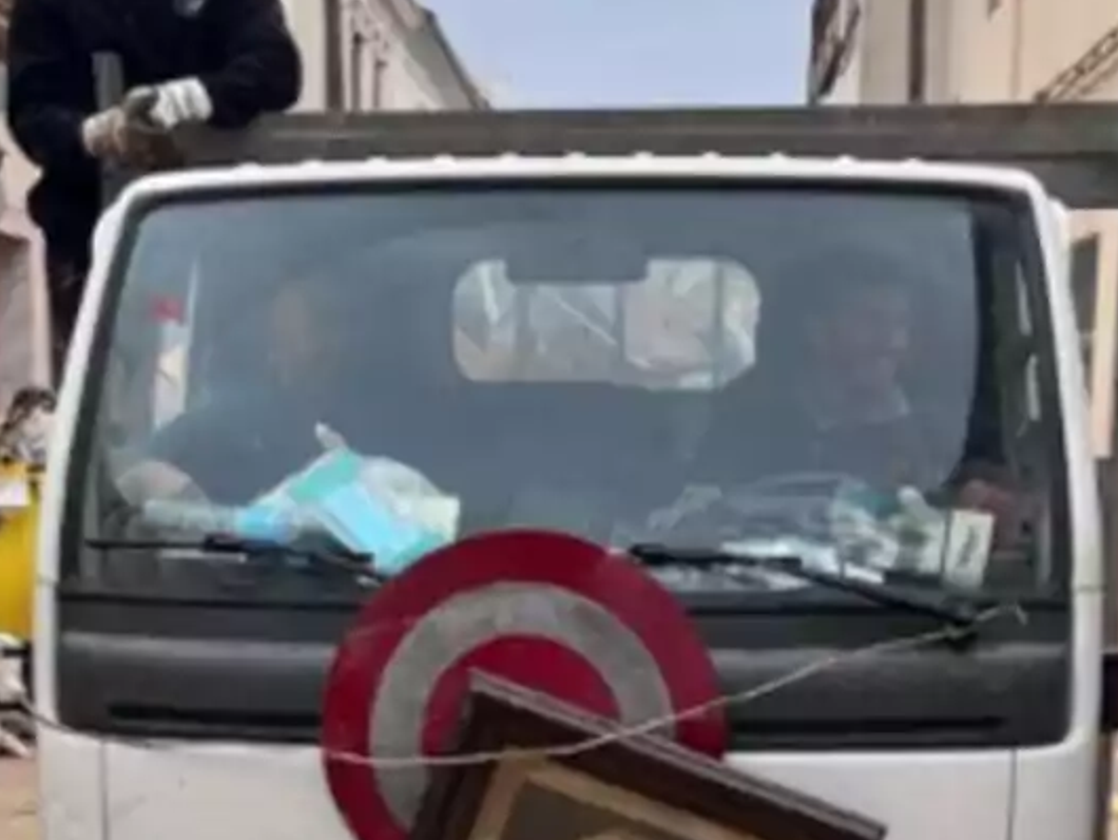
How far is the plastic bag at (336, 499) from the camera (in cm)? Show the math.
Opposite edges: (271, 487), (455, 539)
Actual size ≈ 31.8 cm
Apparent size = sqrt((455 - 271)^2 + (539 - 487)^2) = 191 px
Focal length ≈ 1950 px
Distance from the camera = focal length * actual size / apparent size = 1950 * 31.8 / 191 = 324.7 cm
